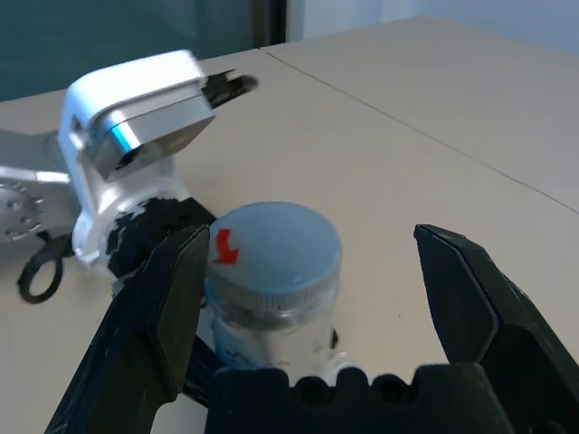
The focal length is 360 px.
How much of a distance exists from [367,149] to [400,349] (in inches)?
12.13

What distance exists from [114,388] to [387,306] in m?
0.27

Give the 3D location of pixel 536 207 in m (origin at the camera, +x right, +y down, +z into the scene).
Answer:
(0.301, -0.011, 0.420)

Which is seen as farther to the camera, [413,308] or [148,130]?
[413,308]

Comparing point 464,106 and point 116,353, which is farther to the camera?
point 464,106

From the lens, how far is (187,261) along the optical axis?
0.351ft

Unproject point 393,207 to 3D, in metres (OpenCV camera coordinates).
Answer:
(0.128, -0.010, 0.413)

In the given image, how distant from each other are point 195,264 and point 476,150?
1.667 ft

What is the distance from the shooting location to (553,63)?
0.77m

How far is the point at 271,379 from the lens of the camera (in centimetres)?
6.0

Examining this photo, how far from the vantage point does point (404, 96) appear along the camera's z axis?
0.64 meters

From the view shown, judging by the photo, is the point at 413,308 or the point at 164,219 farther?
the point at 413,308

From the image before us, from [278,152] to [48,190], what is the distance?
1.082 ft

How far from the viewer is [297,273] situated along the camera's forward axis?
12.4 centimetres

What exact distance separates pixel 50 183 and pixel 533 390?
0.24m

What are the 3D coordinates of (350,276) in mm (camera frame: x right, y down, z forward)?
(63, 56, 336)

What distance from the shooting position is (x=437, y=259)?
10.8 cm

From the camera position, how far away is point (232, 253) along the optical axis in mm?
131

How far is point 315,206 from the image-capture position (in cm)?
41.2

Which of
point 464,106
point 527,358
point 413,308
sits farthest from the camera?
point 464,106

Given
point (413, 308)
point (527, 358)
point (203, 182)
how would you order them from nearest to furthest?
1. point (527, 358)
2. point (413, 308)
3. point (203, 182)

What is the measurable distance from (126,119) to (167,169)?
75 millimetres

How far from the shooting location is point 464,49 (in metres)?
0.85
